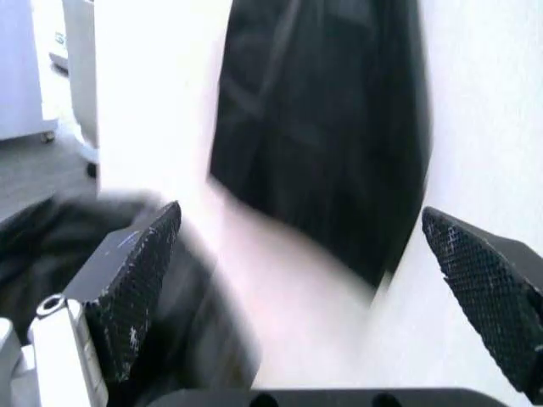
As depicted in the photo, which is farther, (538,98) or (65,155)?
(65,155)

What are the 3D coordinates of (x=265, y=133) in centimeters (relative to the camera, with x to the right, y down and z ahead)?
(-0.4, -7.7, 39.0)

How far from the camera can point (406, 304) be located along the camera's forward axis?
1.313 ft

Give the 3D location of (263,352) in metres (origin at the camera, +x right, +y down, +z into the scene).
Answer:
(-0.012, 0.230, 0.576)

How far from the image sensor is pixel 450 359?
1.256 feet

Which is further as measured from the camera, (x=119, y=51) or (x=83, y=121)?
(x=83, y=121)

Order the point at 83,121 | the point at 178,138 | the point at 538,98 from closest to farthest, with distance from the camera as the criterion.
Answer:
1. the point at 538,98
2. the point at 178,138
3. the point at 83,121

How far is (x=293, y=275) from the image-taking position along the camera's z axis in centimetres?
49.7

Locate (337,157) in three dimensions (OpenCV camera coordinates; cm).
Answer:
(8.8, -4.7, 35.4)

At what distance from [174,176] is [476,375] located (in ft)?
1.906

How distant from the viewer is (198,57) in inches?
18.95

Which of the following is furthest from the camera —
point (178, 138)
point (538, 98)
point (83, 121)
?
point (83, 121)

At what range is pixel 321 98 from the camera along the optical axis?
348 mm

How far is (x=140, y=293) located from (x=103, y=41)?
26.22 inches

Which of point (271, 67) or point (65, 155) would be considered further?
point (65, 155)

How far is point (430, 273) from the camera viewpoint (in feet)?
1.219

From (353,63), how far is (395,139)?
0.084m

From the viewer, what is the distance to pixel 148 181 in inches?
25.28

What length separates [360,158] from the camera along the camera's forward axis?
34.2cm

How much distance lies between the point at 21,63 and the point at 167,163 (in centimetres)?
91.0

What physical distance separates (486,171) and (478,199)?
0.086 feet

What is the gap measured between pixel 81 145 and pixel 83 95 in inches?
6.47

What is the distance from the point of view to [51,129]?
3.988 feet
